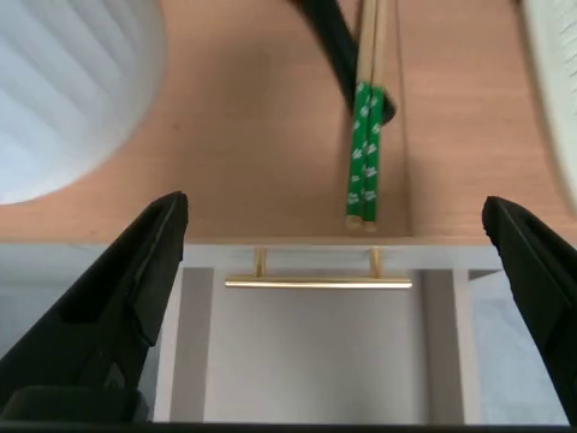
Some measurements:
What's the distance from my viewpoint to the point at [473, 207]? 0.215 m
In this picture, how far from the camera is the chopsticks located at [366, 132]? 0.210 m
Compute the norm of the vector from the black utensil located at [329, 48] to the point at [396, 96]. 0.050 m
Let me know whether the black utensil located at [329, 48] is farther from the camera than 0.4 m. No
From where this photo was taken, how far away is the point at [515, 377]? 0.868 m
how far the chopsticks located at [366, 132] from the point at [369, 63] 0.051 m
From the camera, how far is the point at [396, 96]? 0.241 m
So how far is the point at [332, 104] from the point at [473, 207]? 0.104 m
